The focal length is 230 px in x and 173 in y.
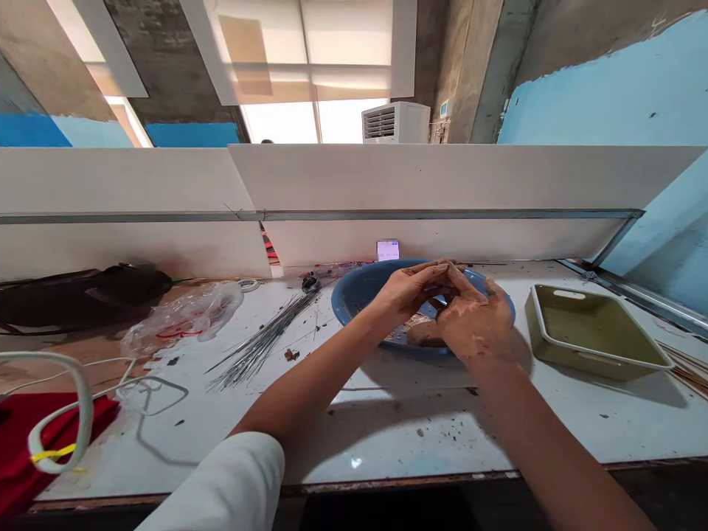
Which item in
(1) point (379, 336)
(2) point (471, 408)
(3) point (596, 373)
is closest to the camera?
(1) point (379, 336)

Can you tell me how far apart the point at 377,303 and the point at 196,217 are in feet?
2.38

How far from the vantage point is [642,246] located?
0.84 m

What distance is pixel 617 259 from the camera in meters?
0.97

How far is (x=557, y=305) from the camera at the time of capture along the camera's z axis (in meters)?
0.57

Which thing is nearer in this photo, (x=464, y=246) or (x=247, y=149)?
(x=247, y=149)

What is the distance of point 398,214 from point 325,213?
22.1cm

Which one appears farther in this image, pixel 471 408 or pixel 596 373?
pixel 596 373

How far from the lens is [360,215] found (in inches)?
27.05

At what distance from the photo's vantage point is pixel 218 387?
0.46 meters

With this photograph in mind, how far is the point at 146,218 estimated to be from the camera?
0.78 meters

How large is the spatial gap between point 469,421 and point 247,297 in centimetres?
68.8

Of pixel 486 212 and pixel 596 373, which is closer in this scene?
pixel 596 373

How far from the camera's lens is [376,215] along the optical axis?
2.229ft

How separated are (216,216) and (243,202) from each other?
0.359ft

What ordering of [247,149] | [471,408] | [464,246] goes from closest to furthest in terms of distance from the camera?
[471,408], [247,149], [464,246]

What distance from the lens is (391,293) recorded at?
1.061 feet

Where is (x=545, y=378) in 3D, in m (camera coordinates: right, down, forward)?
(0.375, 0.295, 0.412)

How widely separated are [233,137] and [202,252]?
4120mm

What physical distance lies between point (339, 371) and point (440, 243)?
0.73m

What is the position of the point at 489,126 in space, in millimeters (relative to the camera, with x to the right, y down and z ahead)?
(1031, -1399, 1642)

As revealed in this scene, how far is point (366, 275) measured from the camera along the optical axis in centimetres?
62.9

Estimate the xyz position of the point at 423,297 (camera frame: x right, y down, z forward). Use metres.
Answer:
(0.117, 0.072, 0.372)
